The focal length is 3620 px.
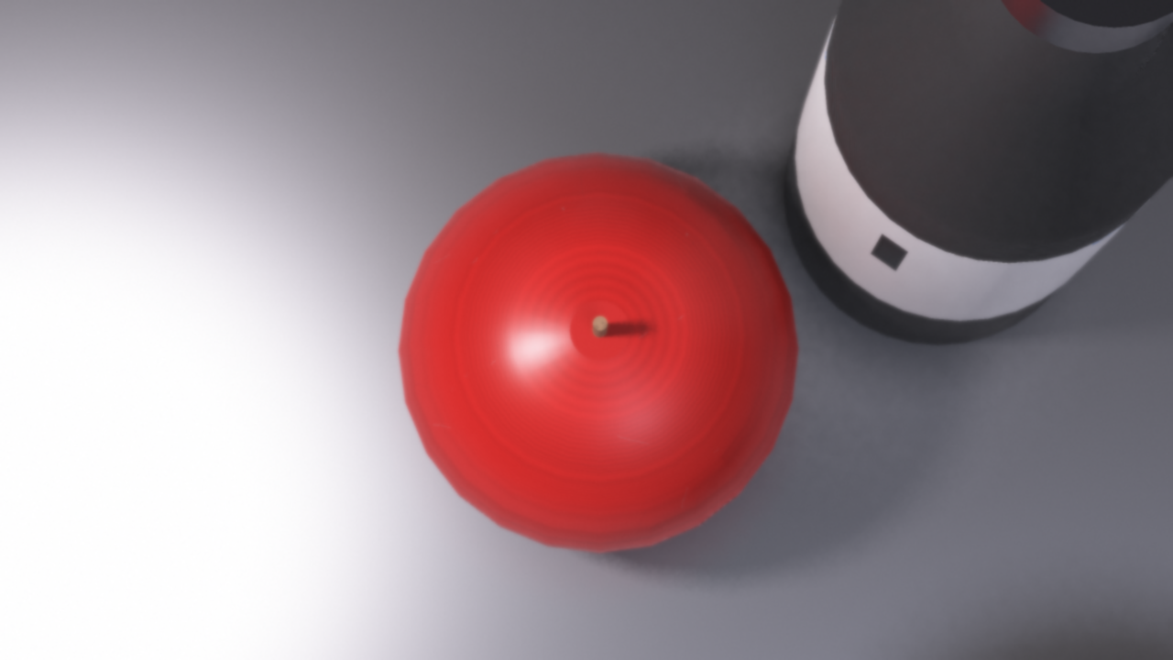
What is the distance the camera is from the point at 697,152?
27.82 inches

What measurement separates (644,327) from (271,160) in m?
0.106

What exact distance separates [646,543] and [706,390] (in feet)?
0.119

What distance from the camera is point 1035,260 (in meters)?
0.588

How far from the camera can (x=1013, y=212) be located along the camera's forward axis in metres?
0.557

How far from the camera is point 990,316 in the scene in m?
0.660

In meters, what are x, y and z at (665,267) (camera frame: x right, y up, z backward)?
(0.014, 0.011, -0.638)

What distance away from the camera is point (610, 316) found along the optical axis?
634 millimetres

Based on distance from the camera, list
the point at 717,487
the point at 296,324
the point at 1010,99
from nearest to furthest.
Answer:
the point at 1010,99
the point at 717,487
the point at 296,324

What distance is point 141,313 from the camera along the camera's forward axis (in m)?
0.702

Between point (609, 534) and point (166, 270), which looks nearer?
point (609, 534)

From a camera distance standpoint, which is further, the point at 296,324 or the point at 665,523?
the point at 296,324

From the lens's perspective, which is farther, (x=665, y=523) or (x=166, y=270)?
(x=166, y=270)

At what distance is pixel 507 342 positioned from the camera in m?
0.636

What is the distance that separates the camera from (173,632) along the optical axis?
695 mm

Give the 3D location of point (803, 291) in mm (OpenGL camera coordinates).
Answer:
(42, 7, -703)

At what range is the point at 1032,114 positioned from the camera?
0.530 metres

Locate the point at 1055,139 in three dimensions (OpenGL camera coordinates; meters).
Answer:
(0.069, 0.028, -0.536)

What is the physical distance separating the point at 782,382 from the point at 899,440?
0.055m

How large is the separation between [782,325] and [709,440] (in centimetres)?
2.7

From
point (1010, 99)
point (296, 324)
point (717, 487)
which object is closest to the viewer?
point (1010, 99)

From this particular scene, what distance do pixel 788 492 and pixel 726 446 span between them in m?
0.057

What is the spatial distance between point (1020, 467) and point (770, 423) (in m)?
0.070
